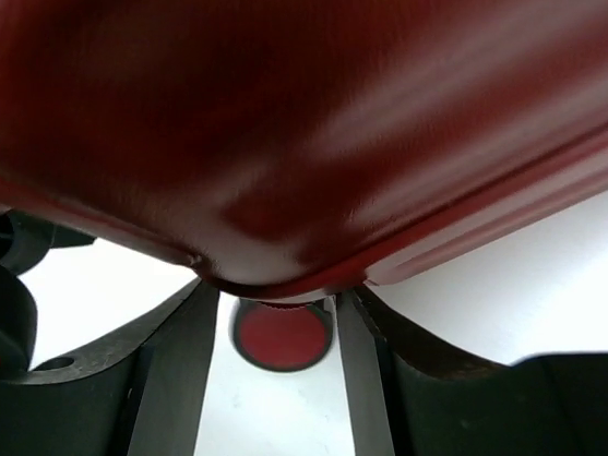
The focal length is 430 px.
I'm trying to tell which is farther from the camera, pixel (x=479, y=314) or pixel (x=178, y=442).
pixel (x=479, y=314)
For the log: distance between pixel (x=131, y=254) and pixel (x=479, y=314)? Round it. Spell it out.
twenty-seven centimetres
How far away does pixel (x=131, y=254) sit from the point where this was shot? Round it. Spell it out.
thirty-six centimetres
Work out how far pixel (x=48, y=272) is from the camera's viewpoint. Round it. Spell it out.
forty centimetres
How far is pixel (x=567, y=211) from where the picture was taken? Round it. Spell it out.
twenty-three centimetres
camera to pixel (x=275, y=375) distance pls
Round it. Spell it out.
twenty-eight centimetres
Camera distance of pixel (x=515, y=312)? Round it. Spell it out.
twenty-three centimetres
